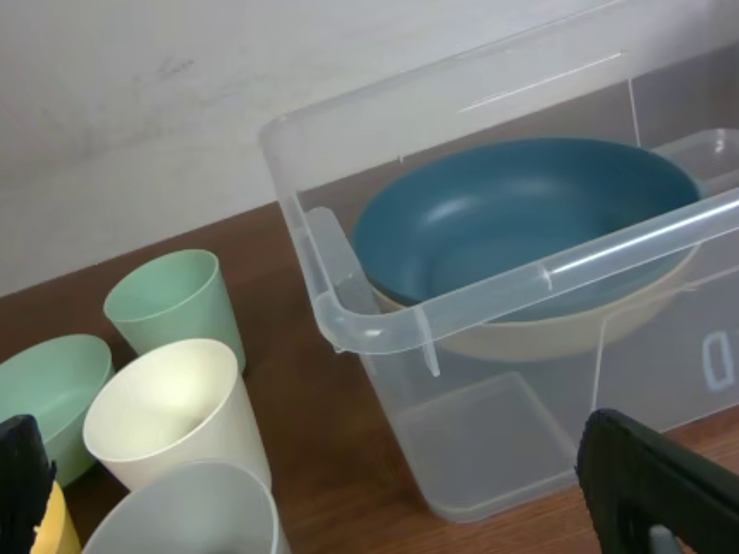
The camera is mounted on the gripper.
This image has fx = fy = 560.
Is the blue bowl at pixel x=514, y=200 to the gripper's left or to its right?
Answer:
right
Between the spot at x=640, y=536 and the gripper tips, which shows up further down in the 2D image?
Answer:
the spot at x=640, y=536
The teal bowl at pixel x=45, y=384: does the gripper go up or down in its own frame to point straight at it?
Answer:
down
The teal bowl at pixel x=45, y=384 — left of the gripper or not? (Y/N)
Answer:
Y
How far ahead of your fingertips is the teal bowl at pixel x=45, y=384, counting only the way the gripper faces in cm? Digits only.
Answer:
26
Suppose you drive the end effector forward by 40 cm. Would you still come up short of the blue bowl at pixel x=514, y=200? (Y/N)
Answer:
N
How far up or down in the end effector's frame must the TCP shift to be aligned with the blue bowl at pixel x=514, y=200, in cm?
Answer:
down by 8
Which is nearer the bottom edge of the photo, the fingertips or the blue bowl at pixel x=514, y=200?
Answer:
the fingertips
